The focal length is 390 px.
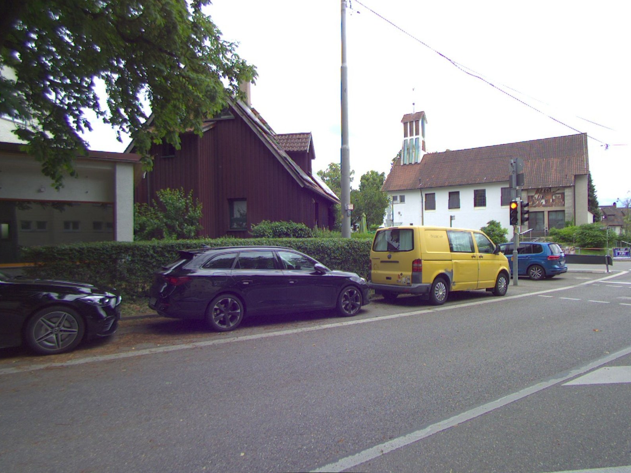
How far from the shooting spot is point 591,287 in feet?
41.4

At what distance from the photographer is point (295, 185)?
16588 millimetres

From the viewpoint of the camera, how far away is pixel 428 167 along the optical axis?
55536 mm

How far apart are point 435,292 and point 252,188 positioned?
388 inches

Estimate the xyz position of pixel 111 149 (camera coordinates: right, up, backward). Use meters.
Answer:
(-6.52, 2.66, -12.65)

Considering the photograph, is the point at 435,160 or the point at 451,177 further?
the point at 435,160

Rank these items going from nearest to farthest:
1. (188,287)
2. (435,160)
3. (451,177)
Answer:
(188,287) < (451,177) < (435,160)

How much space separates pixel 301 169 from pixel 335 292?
12.4 metres

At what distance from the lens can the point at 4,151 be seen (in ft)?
37.0

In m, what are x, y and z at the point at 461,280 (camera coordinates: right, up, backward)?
(3.90, -1.12, -10.29)

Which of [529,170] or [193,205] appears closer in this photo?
[193,205]

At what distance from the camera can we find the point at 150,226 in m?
14.9

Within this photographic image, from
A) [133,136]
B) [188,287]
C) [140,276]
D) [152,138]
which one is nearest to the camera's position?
[188,287]

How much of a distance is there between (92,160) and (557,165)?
48389mm

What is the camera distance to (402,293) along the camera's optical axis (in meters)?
11.4

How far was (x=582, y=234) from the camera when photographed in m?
34.2

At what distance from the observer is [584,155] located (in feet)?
146

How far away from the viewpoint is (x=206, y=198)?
16.9 metres

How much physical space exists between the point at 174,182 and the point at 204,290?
10990mm

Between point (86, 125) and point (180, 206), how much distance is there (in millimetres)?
6111

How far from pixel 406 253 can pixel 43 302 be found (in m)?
7.20

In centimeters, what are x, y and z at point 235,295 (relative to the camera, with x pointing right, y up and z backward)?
(-138, -99, -676)

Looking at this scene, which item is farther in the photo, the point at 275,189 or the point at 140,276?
the point at 275,189
